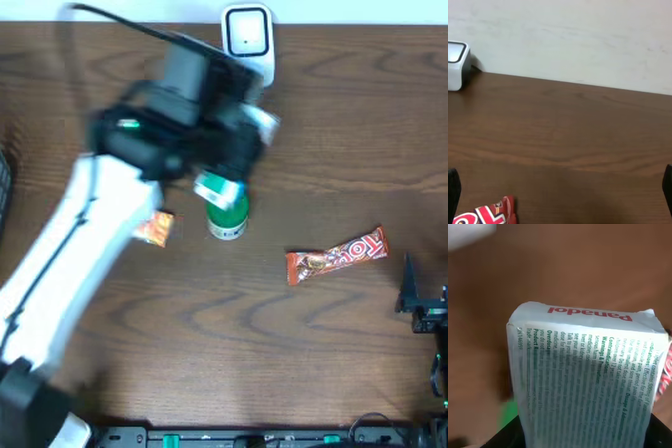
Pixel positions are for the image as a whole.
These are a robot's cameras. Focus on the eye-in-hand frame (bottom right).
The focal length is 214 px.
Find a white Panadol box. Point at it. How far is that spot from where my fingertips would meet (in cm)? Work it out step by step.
Where the fingertips would meet: at (580, 417), depth: about 9.5 cm
White Panadol box: at (580, 388), depth: about 7.2 cm
Forward = object depth - fingertip depth = 7.2 - 9.5 = -2.3 cm
Right of the fingertips: about 0.0 cm
Down from the fingertips: about -1.8 cm
Straight-line distance = sqrt(forward^2 + right^2 + down^2) = sqrt((-2.3)^2 + 0.0^2 + (-1.8)^2) = 2.9 cm
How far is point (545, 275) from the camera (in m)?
0.33
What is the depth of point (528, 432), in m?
0.08
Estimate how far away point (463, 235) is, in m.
0.28
